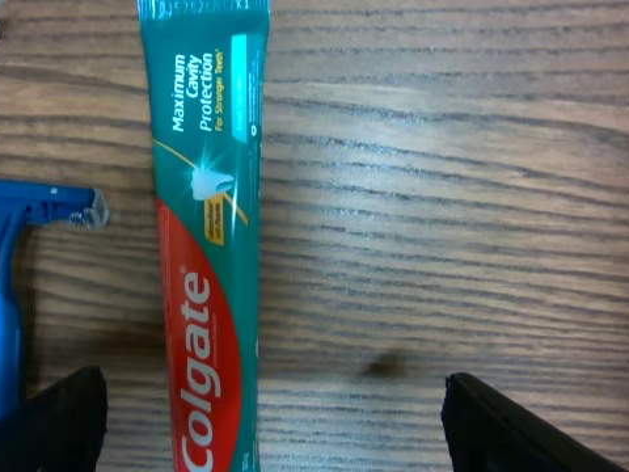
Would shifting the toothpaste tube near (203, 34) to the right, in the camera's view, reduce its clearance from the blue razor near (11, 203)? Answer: No.
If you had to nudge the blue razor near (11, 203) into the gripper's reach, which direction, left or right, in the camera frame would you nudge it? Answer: Right.
